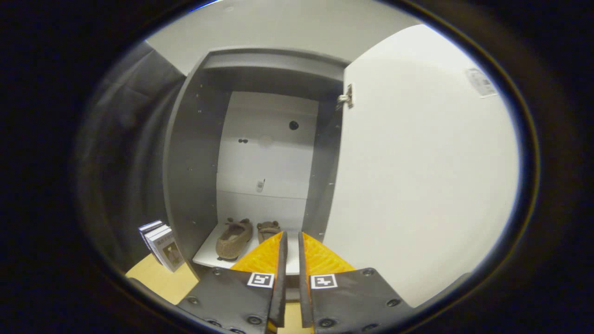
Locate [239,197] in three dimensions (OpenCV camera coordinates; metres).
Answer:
(-0.235, 0.107, 0.541)

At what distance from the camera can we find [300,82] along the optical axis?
0.353m

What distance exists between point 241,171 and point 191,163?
9.14 inches

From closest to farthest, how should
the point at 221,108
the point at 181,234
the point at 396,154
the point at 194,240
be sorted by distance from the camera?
the point at 396,154 → the point at 181,234 → the point at 194,240 → the point at 221,108

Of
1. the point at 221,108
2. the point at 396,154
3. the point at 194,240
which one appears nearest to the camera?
the point at 396,154

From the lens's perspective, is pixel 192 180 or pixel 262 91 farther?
pixel 262 91

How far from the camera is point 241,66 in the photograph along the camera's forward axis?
0.782 feet

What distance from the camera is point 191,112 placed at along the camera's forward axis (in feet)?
0.822

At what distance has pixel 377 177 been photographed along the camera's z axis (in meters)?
0.200

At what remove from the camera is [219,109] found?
0.418 metres

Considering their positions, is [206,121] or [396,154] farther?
[206,121]

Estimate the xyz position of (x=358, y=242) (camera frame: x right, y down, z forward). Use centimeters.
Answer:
(9.3, 13.0, 21.1)

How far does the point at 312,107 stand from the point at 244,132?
288mm

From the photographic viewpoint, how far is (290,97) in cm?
53.5

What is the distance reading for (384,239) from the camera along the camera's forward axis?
0.161 meters

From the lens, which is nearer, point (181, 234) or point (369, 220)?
point (369, 220)

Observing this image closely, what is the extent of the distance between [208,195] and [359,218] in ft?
1.499

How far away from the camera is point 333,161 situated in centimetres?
36.0

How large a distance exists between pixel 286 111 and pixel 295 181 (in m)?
0.314

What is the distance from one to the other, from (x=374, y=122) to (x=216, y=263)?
50.0 cm

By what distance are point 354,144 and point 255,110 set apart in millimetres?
430

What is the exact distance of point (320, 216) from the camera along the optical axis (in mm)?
396

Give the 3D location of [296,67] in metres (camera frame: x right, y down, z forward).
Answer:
(-0.010, -0.269, 0.260)
